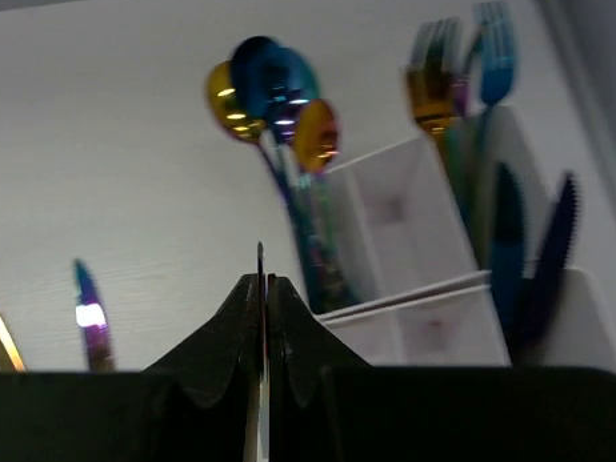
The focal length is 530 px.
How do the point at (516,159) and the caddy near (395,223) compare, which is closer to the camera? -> point at (516,159)
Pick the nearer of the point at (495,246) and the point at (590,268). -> point at (495,246)
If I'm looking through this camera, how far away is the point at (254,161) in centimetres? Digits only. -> 44.8
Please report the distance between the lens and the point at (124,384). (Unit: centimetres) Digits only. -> 3.3
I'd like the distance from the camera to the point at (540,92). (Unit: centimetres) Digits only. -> 47.4
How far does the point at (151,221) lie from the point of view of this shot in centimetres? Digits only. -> 42.9
